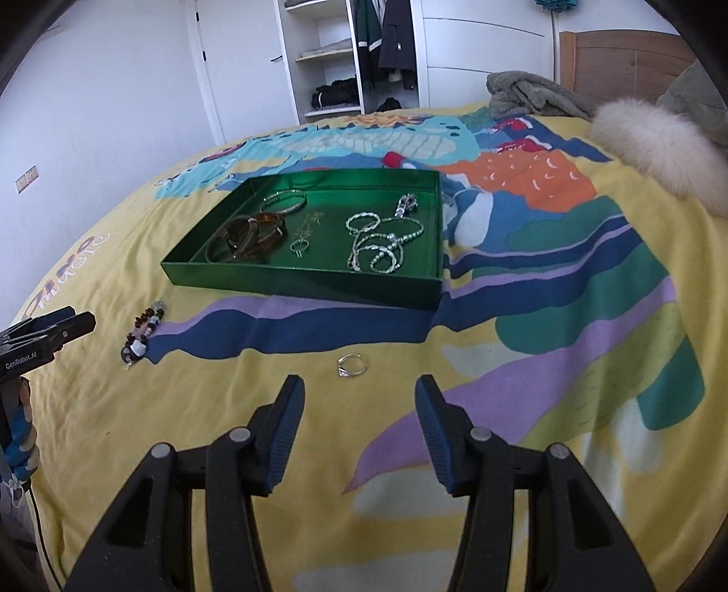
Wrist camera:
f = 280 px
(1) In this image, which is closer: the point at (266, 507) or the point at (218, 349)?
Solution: the point at (266, 507)
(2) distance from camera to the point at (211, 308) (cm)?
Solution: roughly 23.9 cm
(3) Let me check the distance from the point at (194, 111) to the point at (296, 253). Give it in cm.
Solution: roughly 256.5 cm
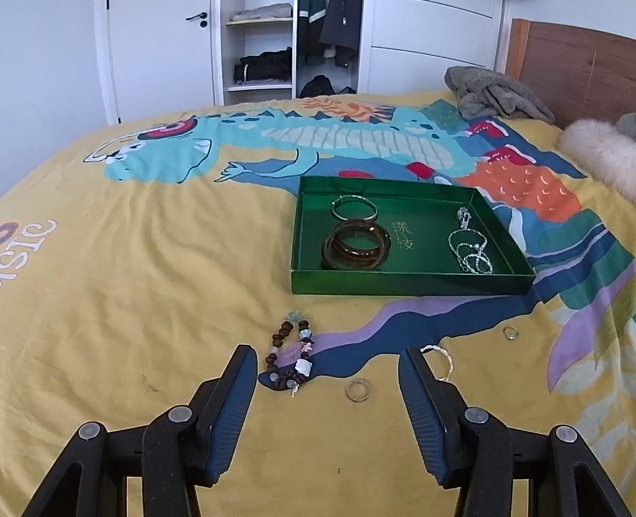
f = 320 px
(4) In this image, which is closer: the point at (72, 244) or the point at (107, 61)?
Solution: the point at (72, 244)
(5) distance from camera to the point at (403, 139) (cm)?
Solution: roughly 73.1 cm
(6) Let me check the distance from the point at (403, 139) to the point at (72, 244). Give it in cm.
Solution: roughly 73.6 cm
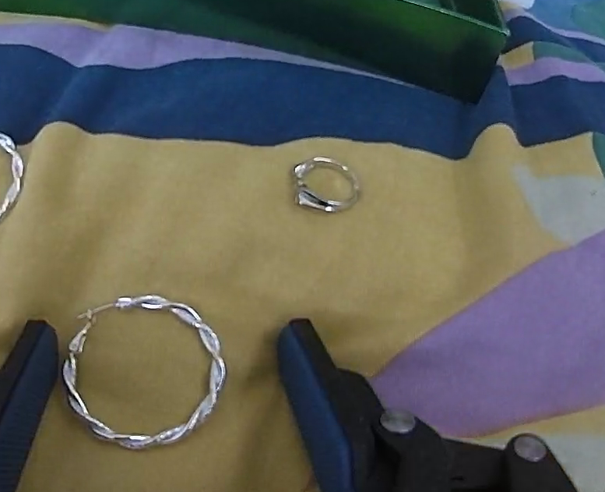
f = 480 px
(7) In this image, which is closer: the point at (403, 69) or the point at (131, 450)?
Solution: the point at (131, 450)
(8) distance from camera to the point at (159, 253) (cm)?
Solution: roughly 11.9 cm
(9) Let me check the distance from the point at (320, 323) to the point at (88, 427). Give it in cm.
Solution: roughly 6.0 cm
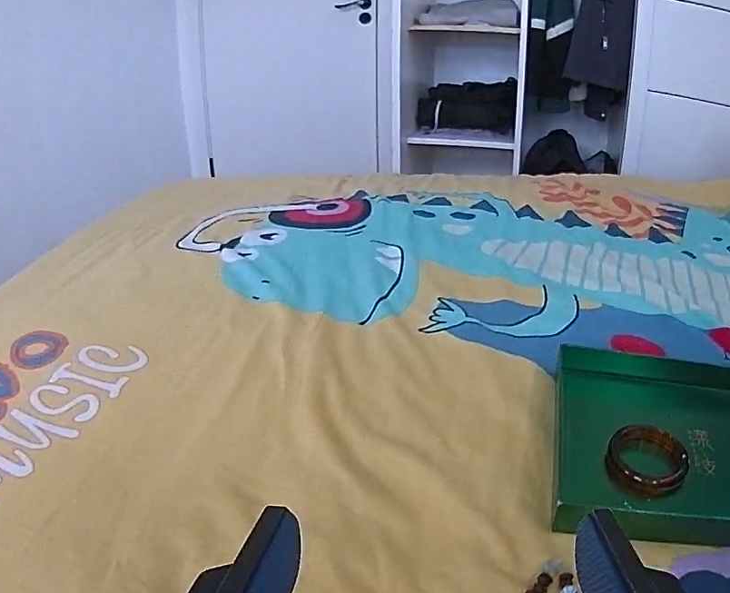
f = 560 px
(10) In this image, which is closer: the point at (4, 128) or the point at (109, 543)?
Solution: the point at (109, 543)
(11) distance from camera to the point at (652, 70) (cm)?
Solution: roughly 139.3 cm
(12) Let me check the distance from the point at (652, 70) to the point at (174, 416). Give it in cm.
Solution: roughly 154.9 cm
